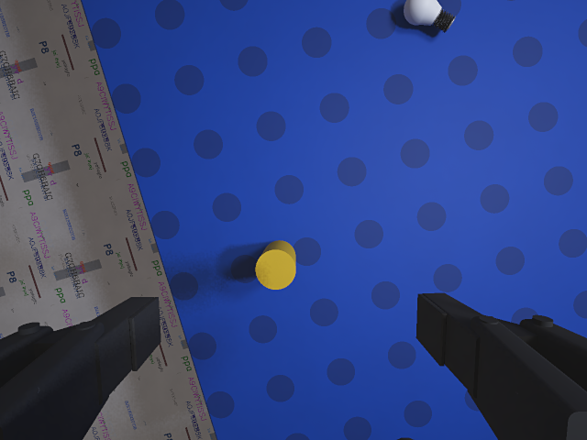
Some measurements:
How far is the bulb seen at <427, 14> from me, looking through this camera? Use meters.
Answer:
around 0.251 meters
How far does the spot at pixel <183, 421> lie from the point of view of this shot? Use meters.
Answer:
around 0.925 meters
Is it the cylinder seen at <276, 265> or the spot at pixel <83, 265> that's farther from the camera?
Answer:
the spot at pixel <83, 265>
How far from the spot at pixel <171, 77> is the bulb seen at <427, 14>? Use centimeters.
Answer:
around 22.4 centimeters
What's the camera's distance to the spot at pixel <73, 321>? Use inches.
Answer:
around 35.8 inches
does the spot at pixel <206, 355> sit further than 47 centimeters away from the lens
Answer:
no
